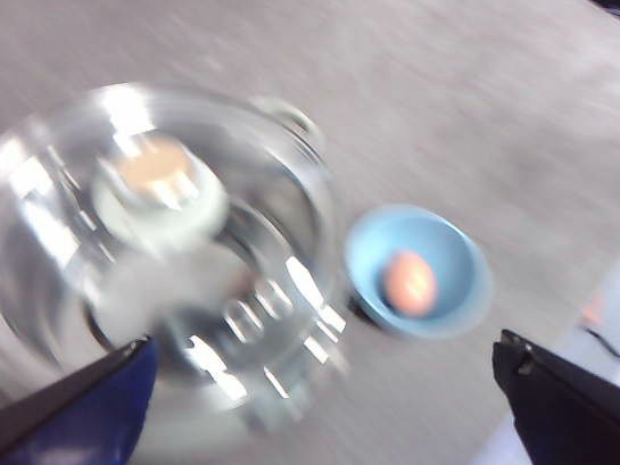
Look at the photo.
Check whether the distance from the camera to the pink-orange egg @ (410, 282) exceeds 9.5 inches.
yep

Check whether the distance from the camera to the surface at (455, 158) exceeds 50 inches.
nope

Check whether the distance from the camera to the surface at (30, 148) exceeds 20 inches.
nope

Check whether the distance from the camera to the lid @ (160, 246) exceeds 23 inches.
nope

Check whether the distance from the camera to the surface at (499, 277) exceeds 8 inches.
yep

